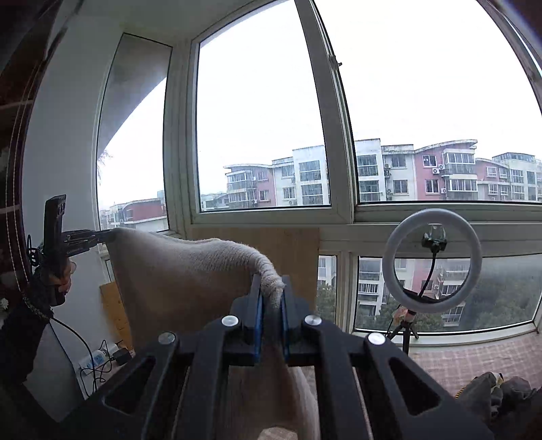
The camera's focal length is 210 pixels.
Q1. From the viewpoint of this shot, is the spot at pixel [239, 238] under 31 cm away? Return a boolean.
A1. false

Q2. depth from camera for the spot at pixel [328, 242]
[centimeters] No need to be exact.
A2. 57 cm

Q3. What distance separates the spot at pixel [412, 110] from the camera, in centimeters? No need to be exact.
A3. 43 cm

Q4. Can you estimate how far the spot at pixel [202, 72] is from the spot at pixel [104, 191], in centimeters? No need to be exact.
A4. 75 cm

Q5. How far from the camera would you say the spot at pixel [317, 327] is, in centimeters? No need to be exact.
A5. 8 cm

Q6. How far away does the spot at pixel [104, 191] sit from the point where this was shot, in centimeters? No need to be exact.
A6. 63 cm

